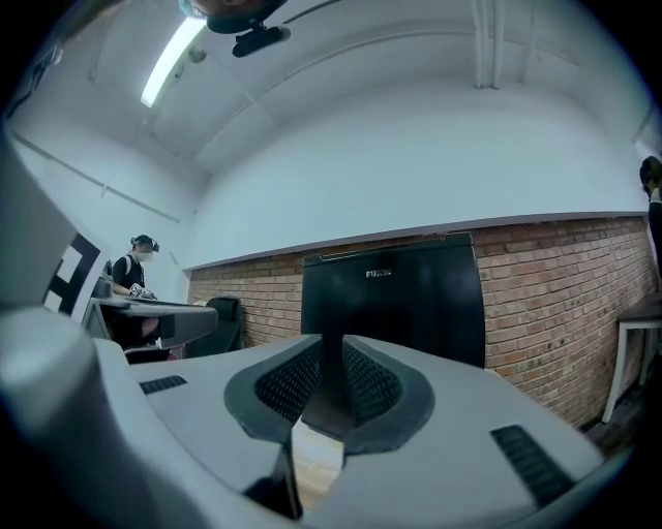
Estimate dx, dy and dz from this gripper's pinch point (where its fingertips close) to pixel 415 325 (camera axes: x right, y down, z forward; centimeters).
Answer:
(16.9, 7.6, 16.2)

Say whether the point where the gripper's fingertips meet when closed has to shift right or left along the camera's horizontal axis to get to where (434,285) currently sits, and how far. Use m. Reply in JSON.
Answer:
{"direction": "right", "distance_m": 0.209}

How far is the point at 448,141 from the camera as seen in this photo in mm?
673

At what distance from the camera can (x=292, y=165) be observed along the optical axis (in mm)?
1180

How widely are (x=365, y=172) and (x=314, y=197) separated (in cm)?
35.4

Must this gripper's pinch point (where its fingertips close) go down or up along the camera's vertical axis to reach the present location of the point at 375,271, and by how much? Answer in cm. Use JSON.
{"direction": "up", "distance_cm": 2.8}

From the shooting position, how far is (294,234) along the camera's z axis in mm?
962

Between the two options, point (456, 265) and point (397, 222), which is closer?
point (456, 265)

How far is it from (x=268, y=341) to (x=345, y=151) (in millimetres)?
1445

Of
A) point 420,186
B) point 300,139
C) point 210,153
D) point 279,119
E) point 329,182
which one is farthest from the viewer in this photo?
point 210,153

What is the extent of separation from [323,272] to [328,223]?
0.536m

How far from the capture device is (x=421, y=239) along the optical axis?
0.736 m

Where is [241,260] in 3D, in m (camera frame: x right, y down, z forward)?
(-0.831, 0.013, 1.339)

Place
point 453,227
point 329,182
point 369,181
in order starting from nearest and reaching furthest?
point 453,227, point 369,181, point 329,182

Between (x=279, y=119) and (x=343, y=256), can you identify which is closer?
(x=343, y=256)

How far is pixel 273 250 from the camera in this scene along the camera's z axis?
1021 mm

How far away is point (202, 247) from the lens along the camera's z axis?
5.207 feet

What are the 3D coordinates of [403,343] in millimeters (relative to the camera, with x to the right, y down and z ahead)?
(141, 164, 268)

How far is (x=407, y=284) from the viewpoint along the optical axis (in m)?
0.295

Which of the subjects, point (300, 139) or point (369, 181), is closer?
point (369, 181)

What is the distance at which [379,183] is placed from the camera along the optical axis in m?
0.800

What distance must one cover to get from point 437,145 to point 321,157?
31.17 inches

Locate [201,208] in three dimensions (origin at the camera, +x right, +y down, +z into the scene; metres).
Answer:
(-2.049, -0.811, 1.990)

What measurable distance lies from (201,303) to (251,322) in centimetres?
81.1

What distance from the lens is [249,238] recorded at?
116.8 cm

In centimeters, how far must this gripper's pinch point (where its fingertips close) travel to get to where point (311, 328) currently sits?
28.6

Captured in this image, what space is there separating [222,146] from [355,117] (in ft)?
6.620
